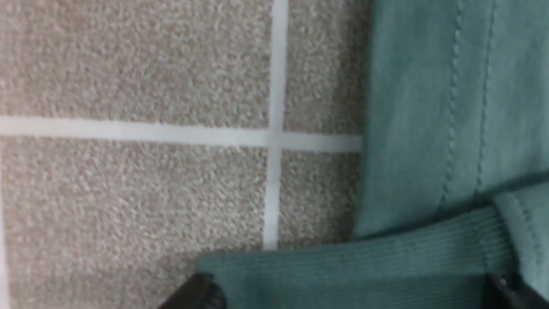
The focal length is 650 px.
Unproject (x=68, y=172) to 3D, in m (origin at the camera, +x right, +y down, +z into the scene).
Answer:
(-0.035, 0.003, 0.117)

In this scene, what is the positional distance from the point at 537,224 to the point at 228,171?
0.055 metres

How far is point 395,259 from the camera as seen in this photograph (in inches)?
4.44

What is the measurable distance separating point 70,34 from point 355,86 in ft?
0.158

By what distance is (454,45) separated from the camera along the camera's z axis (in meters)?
0.109

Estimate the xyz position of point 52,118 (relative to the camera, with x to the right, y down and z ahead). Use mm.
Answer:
(-37, -6, 115)

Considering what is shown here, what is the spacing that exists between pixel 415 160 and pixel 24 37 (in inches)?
2.70

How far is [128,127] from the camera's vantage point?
0.378 feet

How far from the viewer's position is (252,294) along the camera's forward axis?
0.117 meters

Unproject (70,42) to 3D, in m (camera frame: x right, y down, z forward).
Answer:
(-0.033, -0.018, 0.112)

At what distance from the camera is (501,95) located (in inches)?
4.38

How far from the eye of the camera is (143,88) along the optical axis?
0.114 metres

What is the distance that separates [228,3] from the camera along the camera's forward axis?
0.362 ft

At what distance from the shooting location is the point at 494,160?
0.371 ft

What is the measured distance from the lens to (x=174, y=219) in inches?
4.68

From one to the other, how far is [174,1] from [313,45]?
24 millimetres

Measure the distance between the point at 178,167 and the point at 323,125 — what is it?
0.087 ft
